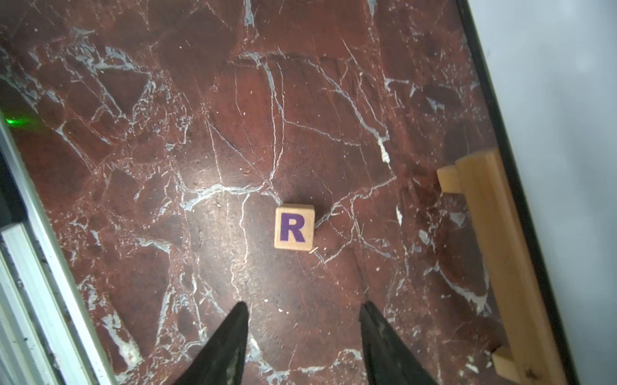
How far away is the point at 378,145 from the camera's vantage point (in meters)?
0.187

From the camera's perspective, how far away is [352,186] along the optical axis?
0.189 meters

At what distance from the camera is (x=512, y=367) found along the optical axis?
17.5 centimetres

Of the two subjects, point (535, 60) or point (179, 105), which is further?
point (179, 105)

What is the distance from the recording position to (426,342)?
0.193 metres

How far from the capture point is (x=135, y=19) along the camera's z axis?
18.9cm

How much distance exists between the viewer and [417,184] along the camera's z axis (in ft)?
0.614

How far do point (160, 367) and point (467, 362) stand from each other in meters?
0.280

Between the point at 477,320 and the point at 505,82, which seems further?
the point at 477,320

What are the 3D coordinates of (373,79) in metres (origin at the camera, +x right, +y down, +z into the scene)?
(0.060, -0.087, 0.185)

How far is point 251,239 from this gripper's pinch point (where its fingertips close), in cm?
11.0

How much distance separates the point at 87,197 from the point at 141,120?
0.084 meters

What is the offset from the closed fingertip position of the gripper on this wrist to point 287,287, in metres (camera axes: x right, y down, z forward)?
(-0.015, 0.032, 0.100)

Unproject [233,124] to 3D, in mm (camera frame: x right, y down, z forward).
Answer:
(-61, -53, 190)

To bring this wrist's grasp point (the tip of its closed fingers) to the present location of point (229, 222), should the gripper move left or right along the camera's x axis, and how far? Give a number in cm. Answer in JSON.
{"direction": "left", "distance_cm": 6.7}

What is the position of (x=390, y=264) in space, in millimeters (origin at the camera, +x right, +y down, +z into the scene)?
(77, 62, 191)

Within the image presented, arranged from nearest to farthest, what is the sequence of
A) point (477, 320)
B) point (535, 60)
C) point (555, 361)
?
point (535, 60), point (555, 361), point (477, 320)

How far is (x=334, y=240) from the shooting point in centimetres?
19.2

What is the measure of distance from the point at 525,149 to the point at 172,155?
25.5cm

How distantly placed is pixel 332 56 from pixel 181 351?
0.283 meters

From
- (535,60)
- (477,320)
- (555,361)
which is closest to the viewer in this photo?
(535,60)

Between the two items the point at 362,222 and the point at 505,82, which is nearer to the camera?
the point at 505,82

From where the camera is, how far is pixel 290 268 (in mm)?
194

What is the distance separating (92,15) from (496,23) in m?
0.307

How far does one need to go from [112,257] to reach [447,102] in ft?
1.063

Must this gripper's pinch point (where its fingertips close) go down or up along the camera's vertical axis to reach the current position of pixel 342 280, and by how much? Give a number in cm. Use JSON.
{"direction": "down", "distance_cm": 2.6}

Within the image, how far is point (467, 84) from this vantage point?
18.2 cm
